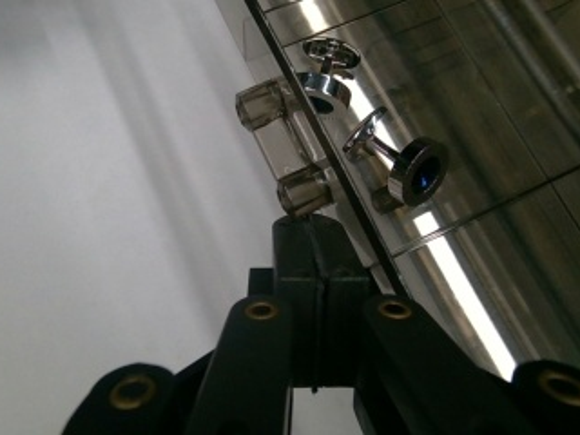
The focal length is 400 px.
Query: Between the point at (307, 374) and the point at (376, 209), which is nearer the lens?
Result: The point at (307, 374).
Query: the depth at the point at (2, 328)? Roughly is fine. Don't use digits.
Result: Sixteen centimetres.
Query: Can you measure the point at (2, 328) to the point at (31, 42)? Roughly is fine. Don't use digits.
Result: Fourteen centimetres.
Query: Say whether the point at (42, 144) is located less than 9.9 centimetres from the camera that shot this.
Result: Nope.
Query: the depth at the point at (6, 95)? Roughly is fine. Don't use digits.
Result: Eighteen centimetres.
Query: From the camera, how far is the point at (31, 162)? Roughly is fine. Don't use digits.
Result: Eighteen centimetres.
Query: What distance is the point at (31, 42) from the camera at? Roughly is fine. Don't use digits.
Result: Nineteen centimetres.
